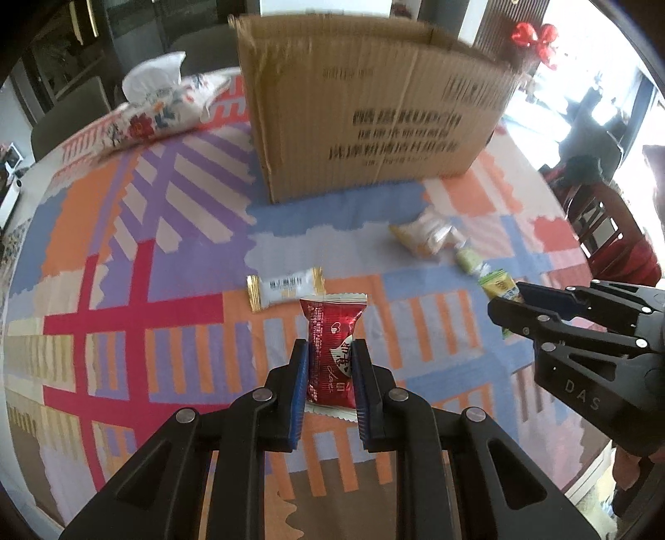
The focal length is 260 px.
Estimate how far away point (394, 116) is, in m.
0.158
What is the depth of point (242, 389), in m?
0.164
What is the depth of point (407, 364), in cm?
17.8
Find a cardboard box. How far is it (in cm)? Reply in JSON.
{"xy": [352, 102], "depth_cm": 13.8}
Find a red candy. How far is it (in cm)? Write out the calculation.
Position in the image: (331, 315)
Endpoints: (333, 294), (333, 406)
Size in pixels = 406 - 294 = 112 px
Actual size: about 5.5 cm
Distance = focal length * actual size / size in pixels = 260 * 5.5 / 112 = 12.8 cm
